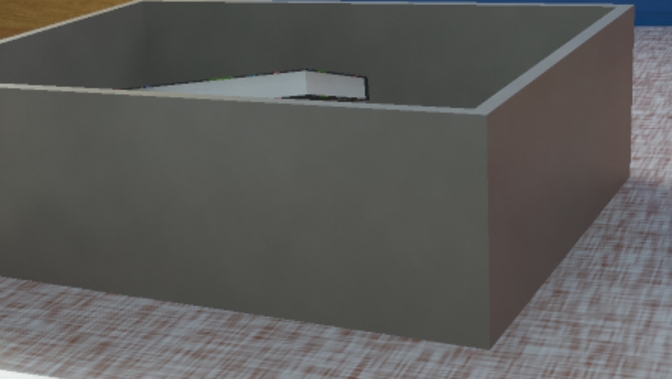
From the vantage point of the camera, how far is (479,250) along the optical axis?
1.932ft

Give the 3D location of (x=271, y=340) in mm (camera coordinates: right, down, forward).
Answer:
(-34, 78, 627)

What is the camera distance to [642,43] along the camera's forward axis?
4.233 ft

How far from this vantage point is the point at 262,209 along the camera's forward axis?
63.7cm

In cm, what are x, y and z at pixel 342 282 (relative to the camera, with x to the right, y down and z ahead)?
(0.3, 4.8, 62.9)

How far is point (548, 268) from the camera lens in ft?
2.252

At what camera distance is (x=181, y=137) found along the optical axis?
0.646 m

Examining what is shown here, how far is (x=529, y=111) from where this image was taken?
0.628 m

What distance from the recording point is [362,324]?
63.1cm

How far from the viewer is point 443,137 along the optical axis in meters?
0.580

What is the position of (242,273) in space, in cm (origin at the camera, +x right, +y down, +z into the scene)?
(-5.1, 4.5, 65.5)

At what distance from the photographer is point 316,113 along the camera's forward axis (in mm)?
605
